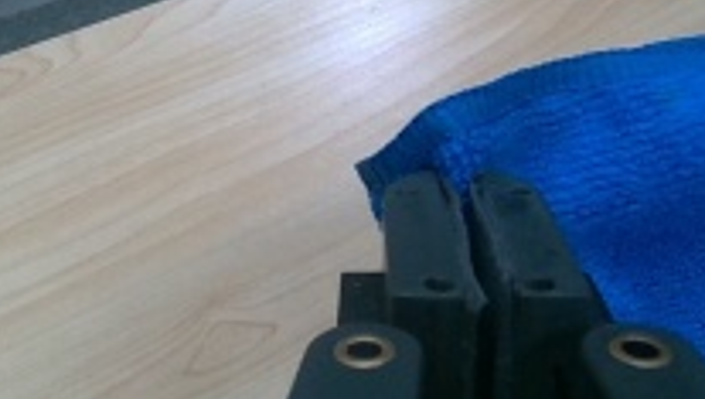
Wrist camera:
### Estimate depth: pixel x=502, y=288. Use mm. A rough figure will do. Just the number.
79

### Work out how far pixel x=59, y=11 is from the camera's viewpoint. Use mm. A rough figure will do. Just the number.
1308

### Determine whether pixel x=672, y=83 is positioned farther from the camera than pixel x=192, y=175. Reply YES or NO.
NO

